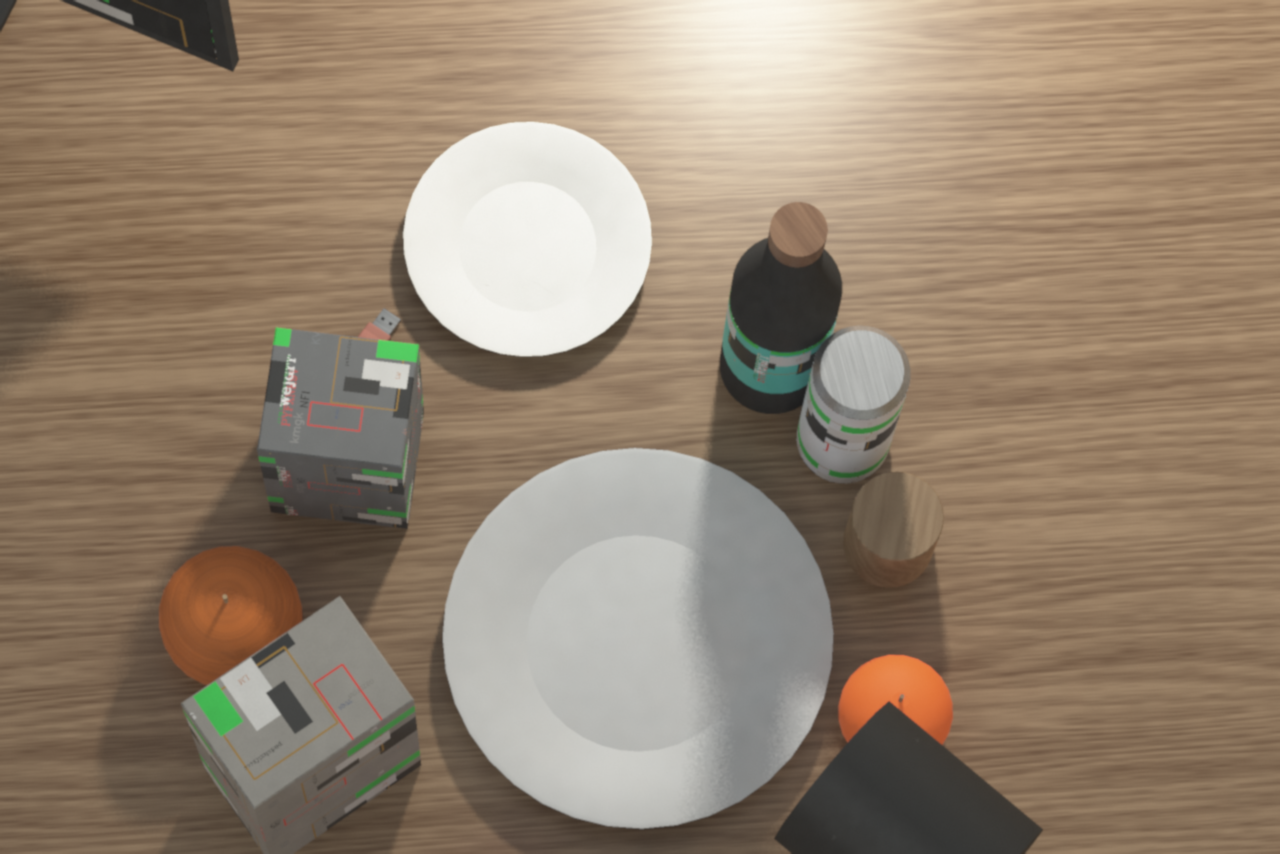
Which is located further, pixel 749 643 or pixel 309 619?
pixel 749 643

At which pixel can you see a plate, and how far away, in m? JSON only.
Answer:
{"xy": [638, 638], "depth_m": 2.221}

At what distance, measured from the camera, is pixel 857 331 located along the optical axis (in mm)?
2140

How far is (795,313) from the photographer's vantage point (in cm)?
211.5

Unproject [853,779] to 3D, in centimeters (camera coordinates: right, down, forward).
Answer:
(8.9, 14.7, 165.6)

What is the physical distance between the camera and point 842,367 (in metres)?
2.13

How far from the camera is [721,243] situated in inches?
90.32

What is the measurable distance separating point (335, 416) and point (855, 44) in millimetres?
418

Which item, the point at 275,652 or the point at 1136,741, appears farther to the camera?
the point at 1136,741

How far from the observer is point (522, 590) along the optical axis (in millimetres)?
2224

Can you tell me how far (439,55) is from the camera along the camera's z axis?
2.32 metres

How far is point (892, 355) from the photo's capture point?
7.010 ft

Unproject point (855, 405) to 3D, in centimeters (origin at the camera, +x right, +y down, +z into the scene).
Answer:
(11.5, -1.2, 212.8)

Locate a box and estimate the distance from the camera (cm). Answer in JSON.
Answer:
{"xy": [305, 730], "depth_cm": 203.6}

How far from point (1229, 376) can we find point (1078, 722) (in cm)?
22.4

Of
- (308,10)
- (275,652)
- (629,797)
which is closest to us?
(275,652)

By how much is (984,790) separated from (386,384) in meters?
0.57

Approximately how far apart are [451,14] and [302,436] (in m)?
0.33

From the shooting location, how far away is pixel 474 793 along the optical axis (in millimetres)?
2197
